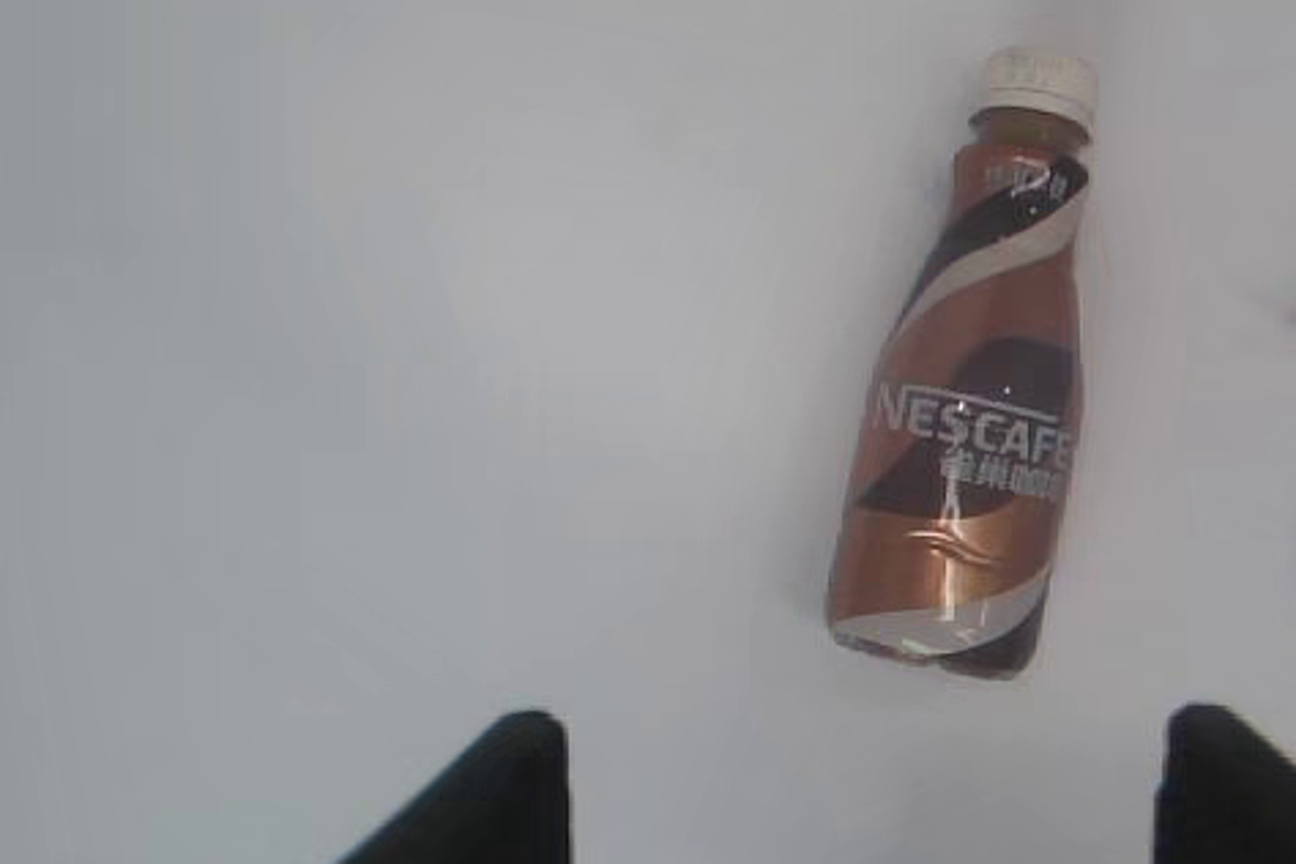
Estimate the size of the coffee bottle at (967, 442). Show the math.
Actual size ~ 16.2 cm
Opposite edges: (923, 661), (1047, 53)
Size in the image = sqrt((1047 - 923)**2 + (661 - 53)**2) = 621 px
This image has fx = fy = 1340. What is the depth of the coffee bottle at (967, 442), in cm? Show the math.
Distance = focal length * actual size / size in the image = 1340 * 16.2 / 621 = 35.0 cm
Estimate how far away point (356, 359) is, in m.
0.39
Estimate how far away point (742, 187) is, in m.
0.39
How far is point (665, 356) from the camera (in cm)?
39.0
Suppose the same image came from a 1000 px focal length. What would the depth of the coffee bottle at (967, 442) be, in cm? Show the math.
Distance = focal length * actual size / size in the image = 1000 * 16.2 / 621 = 26.1 cm
